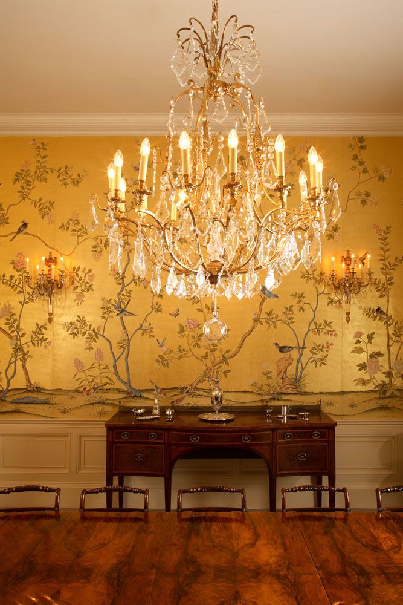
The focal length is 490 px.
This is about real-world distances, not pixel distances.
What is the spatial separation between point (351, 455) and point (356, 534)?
2195mm

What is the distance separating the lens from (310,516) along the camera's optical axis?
2336 mm

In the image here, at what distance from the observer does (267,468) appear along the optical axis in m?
4.09

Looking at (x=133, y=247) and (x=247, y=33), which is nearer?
(x=247, y=33)

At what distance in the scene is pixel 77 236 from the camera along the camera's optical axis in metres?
4.33

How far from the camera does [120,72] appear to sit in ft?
11.7

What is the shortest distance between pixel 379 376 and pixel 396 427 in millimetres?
456

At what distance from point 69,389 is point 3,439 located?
71 cm

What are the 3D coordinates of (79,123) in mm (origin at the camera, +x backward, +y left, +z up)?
(-4328, 1086, 1594)

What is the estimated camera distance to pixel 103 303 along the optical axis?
14.1 feet

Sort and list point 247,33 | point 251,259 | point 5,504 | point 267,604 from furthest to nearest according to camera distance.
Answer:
point 5,504, point 247,33, point 251,259, point 267,604

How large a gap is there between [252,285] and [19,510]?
1.68 metres

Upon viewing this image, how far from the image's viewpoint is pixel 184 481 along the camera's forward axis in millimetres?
4219

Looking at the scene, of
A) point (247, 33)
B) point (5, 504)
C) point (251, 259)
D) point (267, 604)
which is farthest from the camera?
point (5, 504)

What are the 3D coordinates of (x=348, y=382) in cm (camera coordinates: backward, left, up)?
(-425, -128, -69)

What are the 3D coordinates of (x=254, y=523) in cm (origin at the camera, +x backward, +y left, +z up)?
(-227, -24, -103)

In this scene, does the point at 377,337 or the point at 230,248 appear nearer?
the point at 230,248

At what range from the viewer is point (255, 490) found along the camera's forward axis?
13.7ft

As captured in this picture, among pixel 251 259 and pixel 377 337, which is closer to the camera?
pixel 251 259

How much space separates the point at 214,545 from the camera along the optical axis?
2.03 m

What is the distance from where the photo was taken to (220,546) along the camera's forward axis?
2023 mm

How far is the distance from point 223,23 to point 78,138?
1872mm

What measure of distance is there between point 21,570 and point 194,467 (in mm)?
2527
